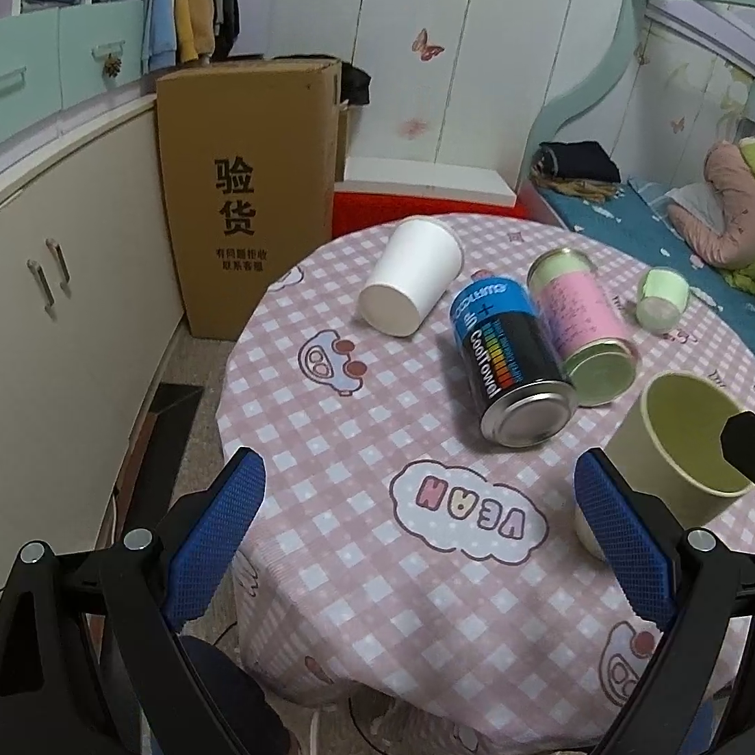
Of the white paper cup seen at column 420, row 261 or the pink-labelled jar, which one would someone be wrong to call the one on the left in this photo? the pink-labelled jar
If the wrist rolled 180 degrees so the camera is upside down, would the pink-labelled jar show up to the left or right of the white paper cup seen at column 420, row 261? left
A person stands in front of the camera, facing it. Which of their hands, left or right, is farther from the cardboard box seen at column 246, row 134? left
Would a depth camera at this viewpoint give the pale yellow-green cup seen at column 649, row 456 a greater depth reading than the pink-labelled jar? no
Judging sizes from this photo as if everything were the same distance away, would you underestimate or overestimate the size of the pink-labelled jar relative to the pale yellow-green cup seen at column 649, row 456? underestimate
